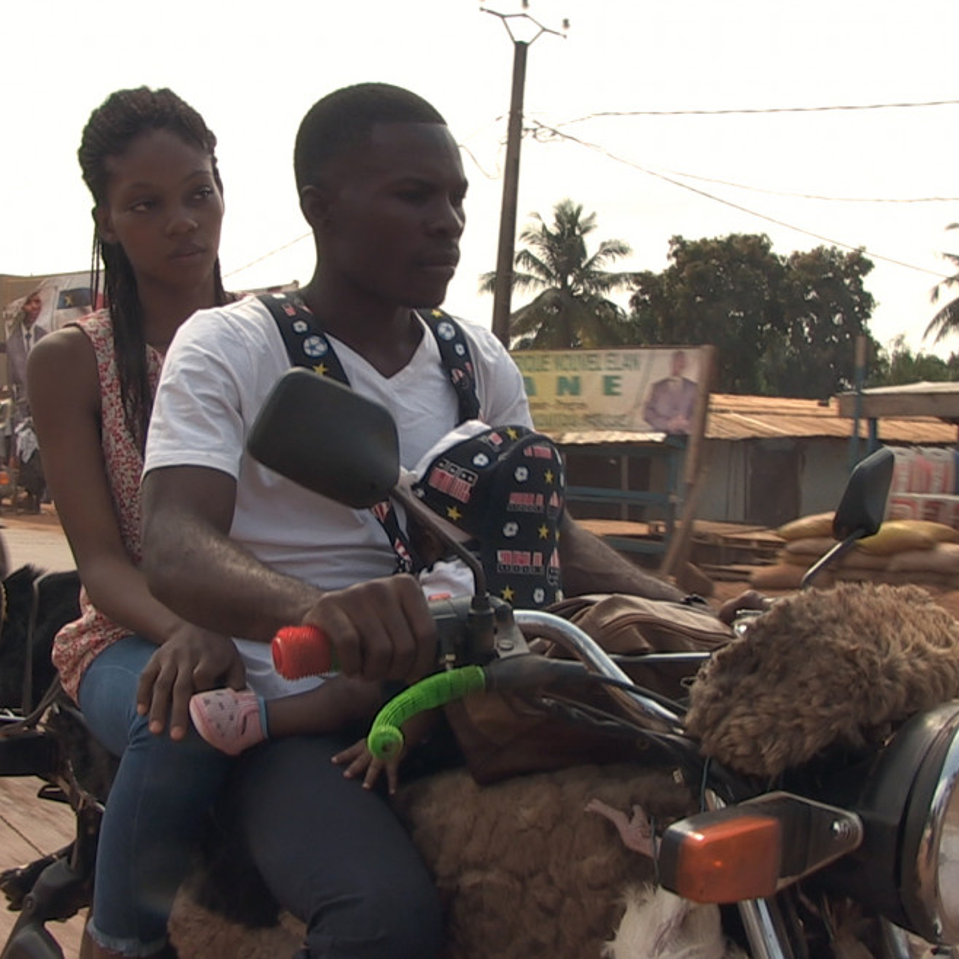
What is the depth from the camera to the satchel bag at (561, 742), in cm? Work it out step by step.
Edge pixels: (482, 784), (677, 603)
True size parallel to the image plane ≈ 31.4 cm
Size in the image = √((677 - 482)² + (784 - 603)²) = 266 px
Focal length ≈ 1300 px
Depth = focal length · true size / size in the image = 1300 · 31.4 / 266 = 153.5 cm
